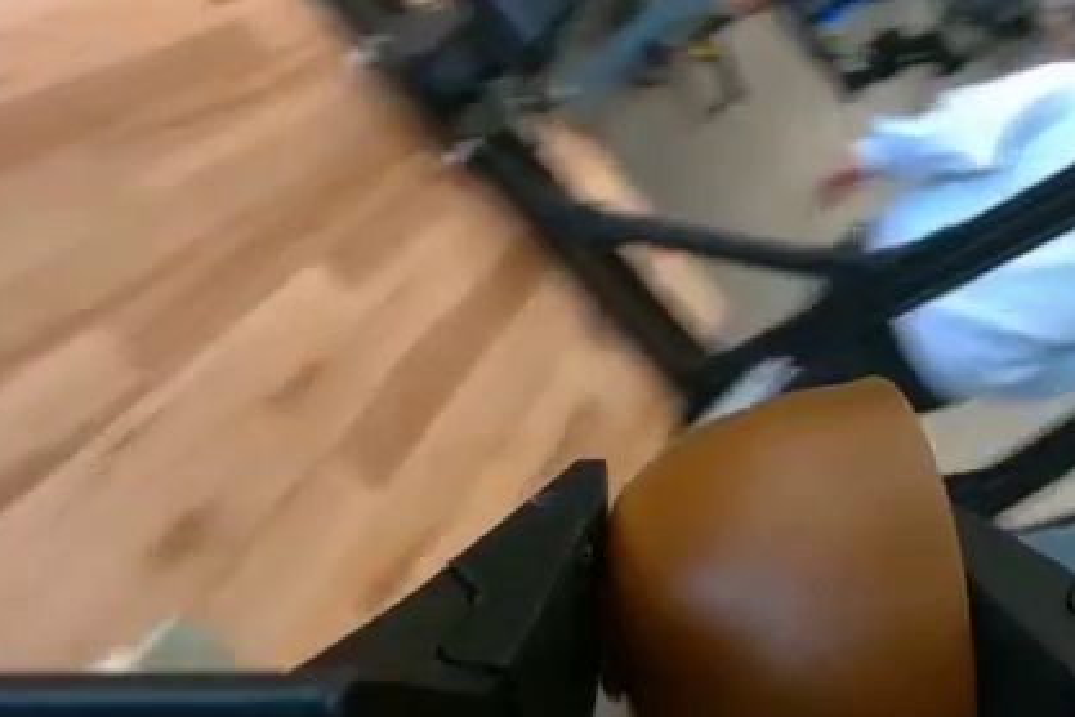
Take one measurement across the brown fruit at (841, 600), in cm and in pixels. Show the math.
Physical span ~ 3.7 cm
Edges: (607, 600), (968, 600)
Apparent span = 968 - 607 = 361 px
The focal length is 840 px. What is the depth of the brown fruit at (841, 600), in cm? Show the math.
Distance from the camera = focal length * physical span / apparent span = 840 * 3.7 / 361 = 8.6 cm
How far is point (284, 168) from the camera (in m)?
0.575
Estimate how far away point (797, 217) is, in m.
3.405
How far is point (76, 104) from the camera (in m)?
0.481
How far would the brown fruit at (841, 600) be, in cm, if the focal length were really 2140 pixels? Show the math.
Distance from the camera = focal length * physical span / apparent span = 2140 * 3.7 / 361 = 21.9 cm
